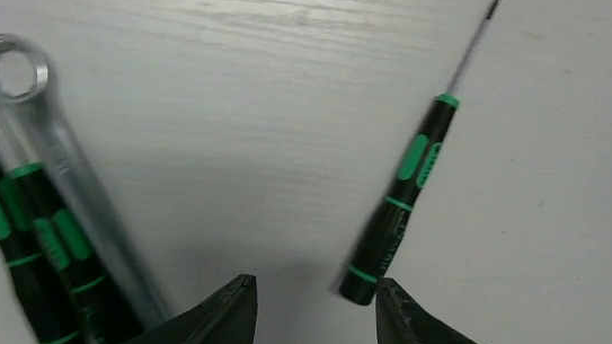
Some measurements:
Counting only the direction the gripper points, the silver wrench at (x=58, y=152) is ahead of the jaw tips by 4.5 cm.
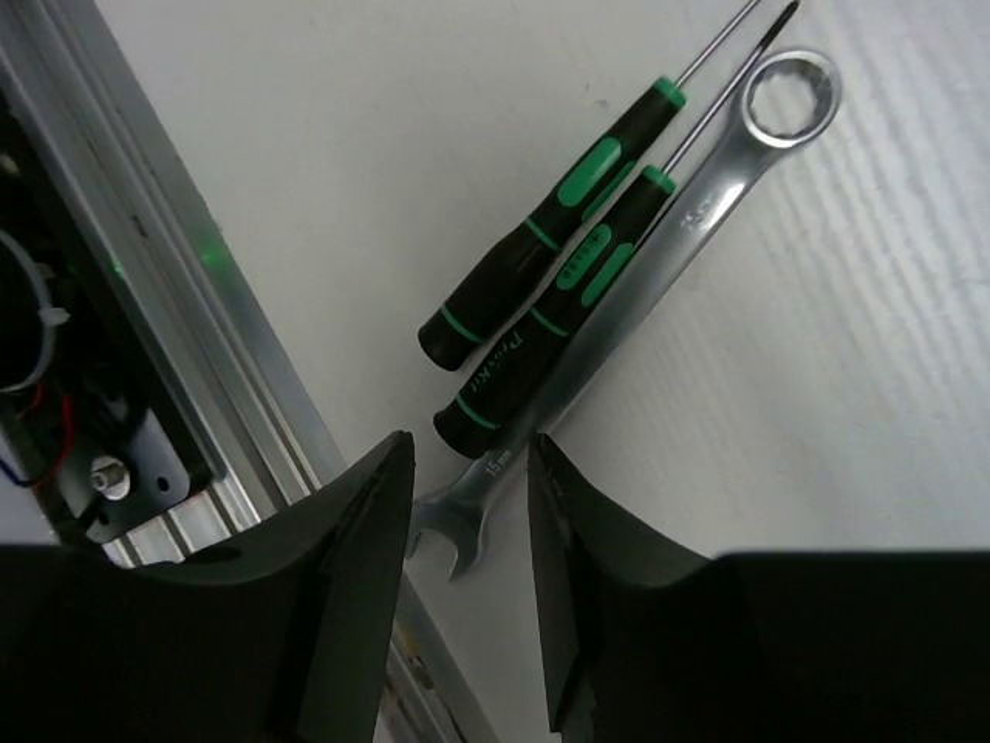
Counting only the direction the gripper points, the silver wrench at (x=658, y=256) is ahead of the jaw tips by 5.0 cm.
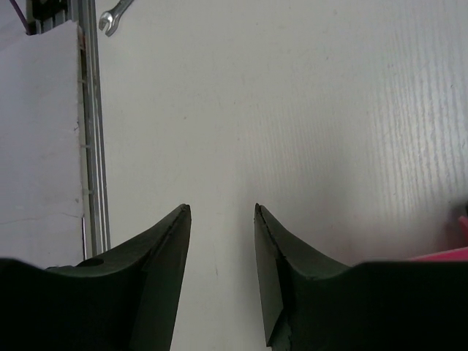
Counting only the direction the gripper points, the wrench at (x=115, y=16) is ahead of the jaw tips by 32.1 cm.
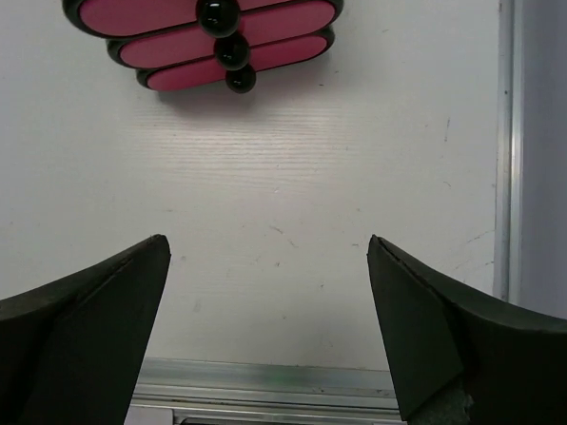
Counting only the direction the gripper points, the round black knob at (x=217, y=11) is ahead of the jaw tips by 16.7 cm.
